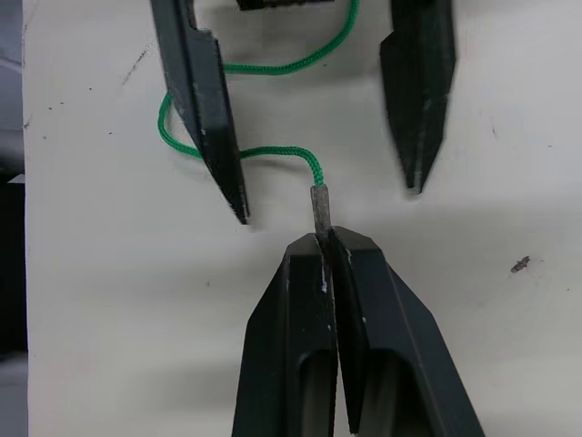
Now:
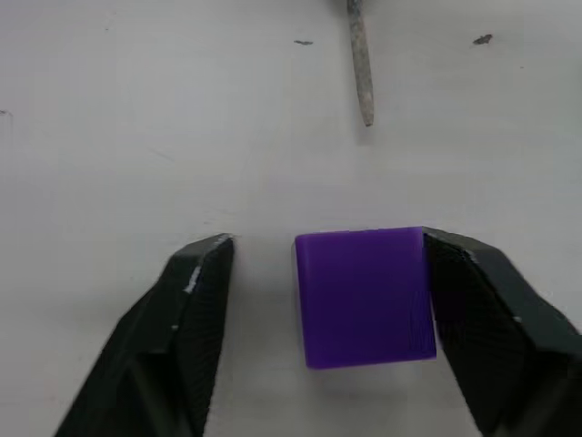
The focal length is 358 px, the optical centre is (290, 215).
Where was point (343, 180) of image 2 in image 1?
out of view
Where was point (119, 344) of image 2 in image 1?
on the gripper
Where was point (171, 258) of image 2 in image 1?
on the gripper
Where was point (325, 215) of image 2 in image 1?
out of view
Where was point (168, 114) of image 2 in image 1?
[218, 420]
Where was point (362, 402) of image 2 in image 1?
out of view
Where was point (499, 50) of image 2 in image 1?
[539, 269]
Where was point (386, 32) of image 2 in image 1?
[417, 279]
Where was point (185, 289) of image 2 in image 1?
on the gripper
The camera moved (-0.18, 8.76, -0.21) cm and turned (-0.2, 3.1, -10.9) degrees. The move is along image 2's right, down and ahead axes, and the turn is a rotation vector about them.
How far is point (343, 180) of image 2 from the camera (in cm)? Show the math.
Match in image 1: out of view, so can't triangulate
Estimated depth ≈ 10.7 cm
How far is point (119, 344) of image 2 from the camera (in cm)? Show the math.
Match in image 1: it moves with the camera, so can't triangulate
Estimated depth ≈ 6.3 cm
